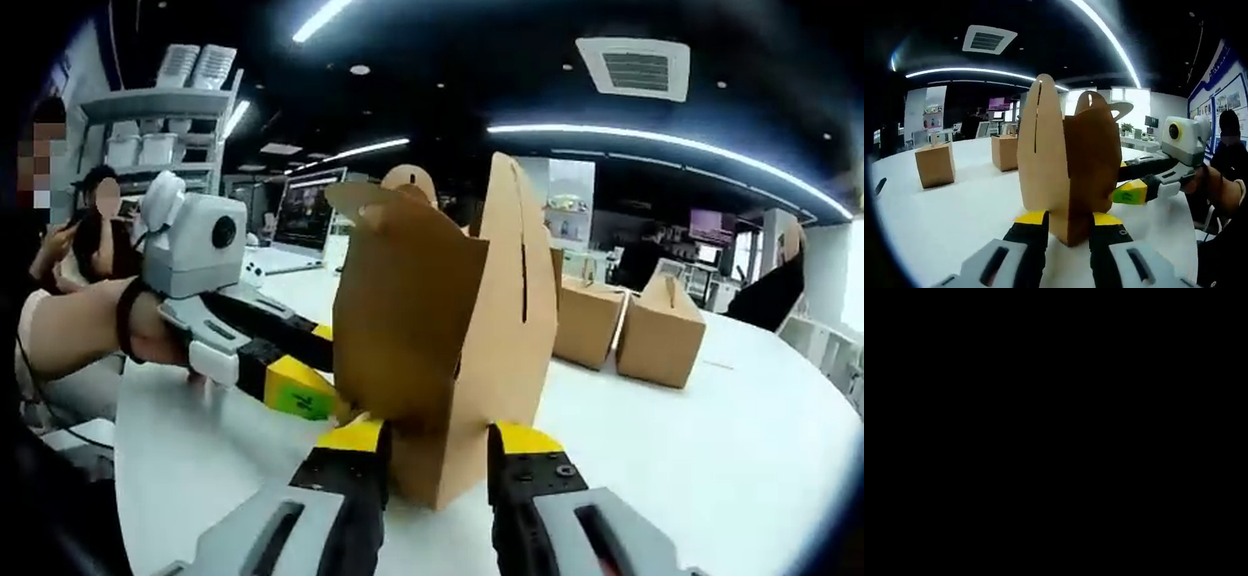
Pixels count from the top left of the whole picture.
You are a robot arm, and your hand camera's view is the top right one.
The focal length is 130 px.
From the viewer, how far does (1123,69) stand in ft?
9.47

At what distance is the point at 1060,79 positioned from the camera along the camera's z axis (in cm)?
431.0

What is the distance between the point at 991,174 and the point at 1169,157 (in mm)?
379

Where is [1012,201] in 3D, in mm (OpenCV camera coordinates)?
(-88, 78, 188)

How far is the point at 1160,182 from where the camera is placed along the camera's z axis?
0.380 feet

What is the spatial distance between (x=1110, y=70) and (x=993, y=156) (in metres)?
4.23

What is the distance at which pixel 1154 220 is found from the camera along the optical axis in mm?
145

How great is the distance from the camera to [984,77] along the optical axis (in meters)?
3.33

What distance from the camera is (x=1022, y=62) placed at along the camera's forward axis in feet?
9.48

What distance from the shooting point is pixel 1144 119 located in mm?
3429

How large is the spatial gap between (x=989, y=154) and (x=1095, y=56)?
11.455 feet

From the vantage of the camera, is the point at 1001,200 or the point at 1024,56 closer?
the point at 1001,200

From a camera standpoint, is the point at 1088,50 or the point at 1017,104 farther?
the point at 1017,104

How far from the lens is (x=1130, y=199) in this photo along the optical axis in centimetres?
12.1

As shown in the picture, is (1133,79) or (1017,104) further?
(1017,104)

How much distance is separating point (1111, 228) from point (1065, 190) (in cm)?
4.9

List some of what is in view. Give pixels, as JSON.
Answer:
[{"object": "open brown paper box", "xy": [1065, 168]}, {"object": "wide white counter", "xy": [954, 204]}, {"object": "air vent", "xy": [987, 39]}]

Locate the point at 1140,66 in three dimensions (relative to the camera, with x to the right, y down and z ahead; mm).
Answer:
(2058, -2401, 2354)
